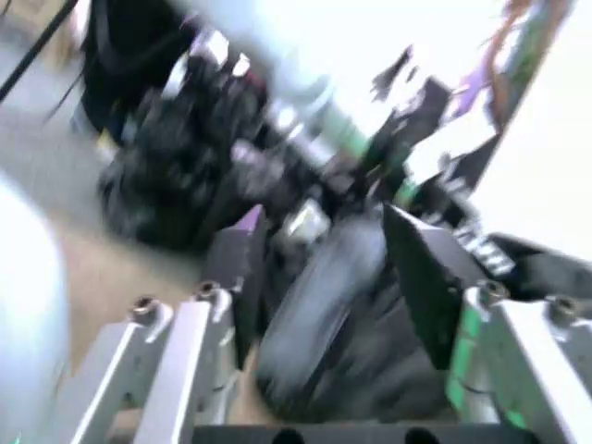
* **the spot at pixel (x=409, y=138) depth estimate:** 31.2 cm
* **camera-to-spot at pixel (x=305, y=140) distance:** 36.8 cm
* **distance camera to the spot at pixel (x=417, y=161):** 30.6 cm
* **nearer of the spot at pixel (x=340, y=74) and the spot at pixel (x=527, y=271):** The spot at pixel (x=527, y=271)
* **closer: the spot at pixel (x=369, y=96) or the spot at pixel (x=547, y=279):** The spot at pixel (x=547, y=279)
